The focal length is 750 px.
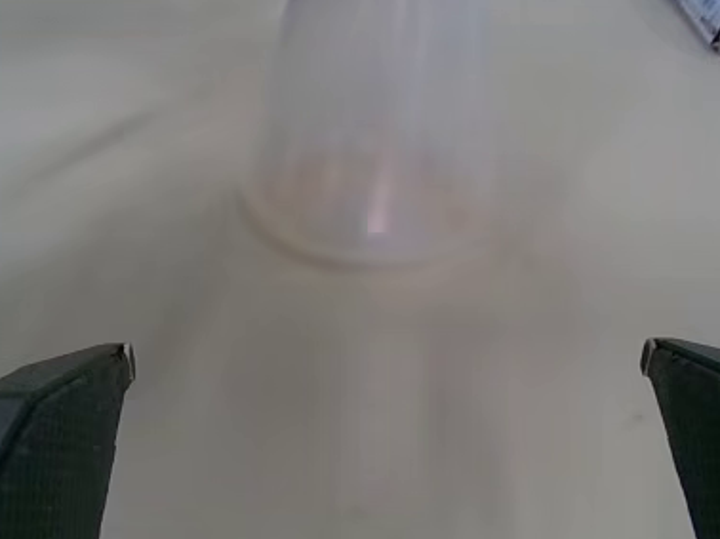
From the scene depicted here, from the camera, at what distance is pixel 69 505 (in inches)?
3.02

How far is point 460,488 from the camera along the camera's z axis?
19.5 centimetres

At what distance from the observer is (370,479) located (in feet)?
0.643

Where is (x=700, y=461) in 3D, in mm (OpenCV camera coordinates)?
(40, 23, 87)

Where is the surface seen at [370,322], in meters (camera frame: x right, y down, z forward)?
(0.003, 0.018, 0.247)

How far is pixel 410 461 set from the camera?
201 millimetres

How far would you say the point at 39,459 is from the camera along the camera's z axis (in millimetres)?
71

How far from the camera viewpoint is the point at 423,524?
0.608 ft

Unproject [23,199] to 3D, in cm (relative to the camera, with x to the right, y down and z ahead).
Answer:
(-13.0, -2.7, 29.1)

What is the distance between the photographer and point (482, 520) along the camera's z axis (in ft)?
0.615

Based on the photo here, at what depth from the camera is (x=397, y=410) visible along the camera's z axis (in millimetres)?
216

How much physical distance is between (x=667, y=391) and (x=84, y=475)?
7.3 centimetres

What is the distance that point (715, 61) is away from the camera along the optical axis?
18.36 inches
